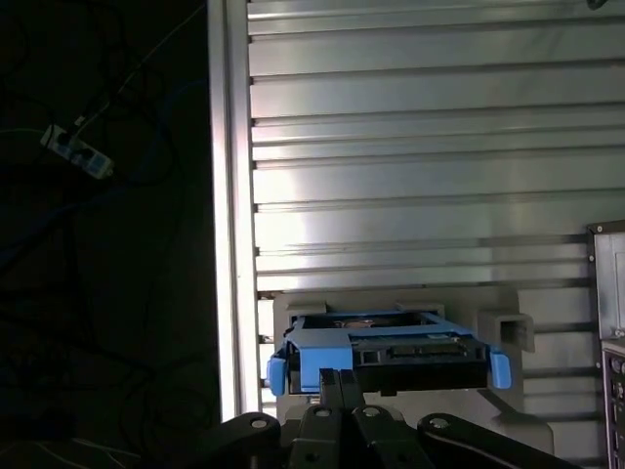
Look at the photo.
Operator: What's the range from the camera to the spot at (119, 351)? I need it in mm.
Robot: About 1189 mm.
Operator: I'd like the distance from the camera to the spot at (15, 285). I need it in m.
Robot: About 1.189 m.
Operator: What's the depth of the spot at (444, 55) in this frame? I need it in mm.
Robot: About 355 mm.
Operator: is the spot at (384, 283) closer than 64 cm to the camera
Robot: Yes.
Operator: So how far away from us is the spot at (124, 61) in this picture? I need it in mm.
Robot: About 1222 mm.
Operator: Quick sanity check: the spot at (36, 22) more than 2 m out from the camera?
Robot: No.
